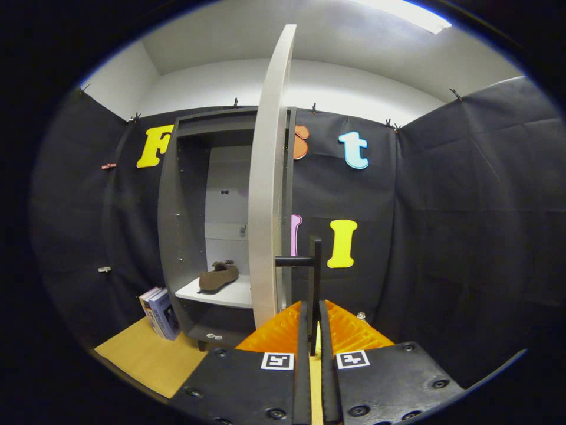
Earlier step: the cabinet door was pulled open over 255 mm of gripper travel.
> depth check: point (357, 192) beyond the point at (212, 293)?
yes
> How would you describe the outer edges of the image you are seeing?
Dark and curved, with fisheye distortion.
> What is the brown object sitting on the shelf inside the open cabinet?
It is a brown shoe.
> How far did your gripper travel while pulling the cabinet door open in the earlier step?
The gripper travelled 255 mm while pulling the door open.
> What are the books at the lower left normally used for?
They are normally used for reading.
